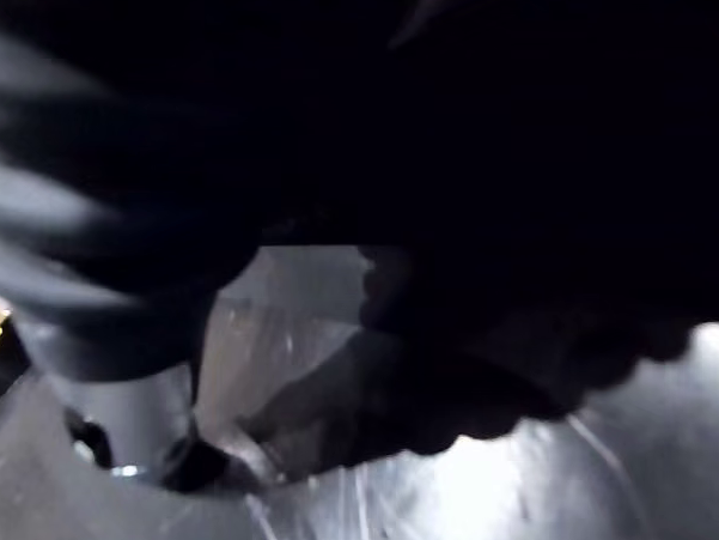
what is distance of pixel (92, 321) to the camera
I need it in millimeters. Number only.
68
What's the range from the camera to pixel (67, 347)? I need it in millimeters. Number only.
67
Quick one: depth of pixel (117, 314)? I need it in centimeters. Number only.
6.3
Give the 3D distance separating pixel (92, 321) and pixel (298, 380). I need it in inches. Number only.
1.8
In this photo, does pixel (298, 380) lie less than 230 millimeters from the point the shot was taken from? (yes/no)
yes
